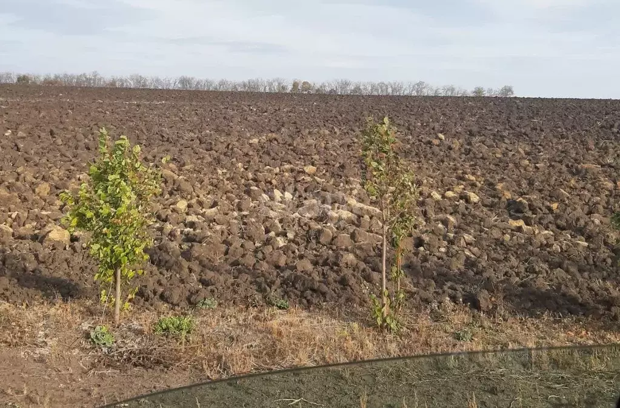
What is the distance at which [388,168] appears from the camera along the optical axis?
25.2 feet

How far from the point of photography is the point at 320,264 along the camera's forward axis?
9844mm

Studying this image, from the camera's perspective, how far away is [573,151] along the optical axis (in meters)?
17.2

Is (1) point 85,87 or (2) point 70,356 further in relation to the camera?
(1) point 85,87

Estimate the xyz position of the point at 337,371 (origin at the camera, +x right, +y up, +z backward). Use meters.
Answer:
(0.32, -1.95, -6.80)

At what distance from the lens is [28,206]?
461 inches

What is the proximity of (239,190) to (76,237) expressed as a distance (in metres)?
4.04

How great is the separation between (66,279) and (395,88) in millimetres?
56451

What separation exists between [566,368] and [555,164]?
10.4 metres

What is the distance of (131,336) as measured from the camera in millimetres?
7387

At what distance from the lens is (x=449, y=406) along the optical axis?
19.7ft

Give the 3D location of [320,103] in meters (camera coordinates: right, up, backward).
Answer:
(0.51, 4.98, -29.06)

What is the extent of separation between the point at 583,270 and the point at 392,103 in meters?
20.0

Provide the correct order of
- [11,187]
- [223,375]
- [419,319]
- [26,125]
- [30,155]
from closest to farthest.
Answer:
[223,375] < [419,319] < [11,187] < [30,155] < [26,125]

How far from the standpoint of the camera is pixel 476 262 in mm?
9969

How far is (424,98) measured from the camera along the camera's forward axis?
32.9 metres

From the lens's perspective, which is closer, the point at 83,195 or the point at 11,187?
the point at 83,195

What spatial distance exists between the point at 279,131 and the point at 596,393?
600 inches

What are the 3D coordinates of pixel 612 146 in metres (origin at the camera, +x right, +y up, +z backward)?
(9.18, 1.74, -17.77)

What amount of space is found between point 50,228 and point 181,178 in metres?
3.85

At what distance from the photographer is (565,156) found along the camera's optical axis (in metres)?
16.9

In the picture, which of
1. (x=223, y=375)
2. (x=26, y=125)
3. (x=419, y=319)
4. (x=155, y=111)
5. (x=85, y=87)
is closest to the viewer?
(x=223, y=375)

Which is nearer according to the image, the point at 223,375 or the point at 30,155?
the point at 223,375
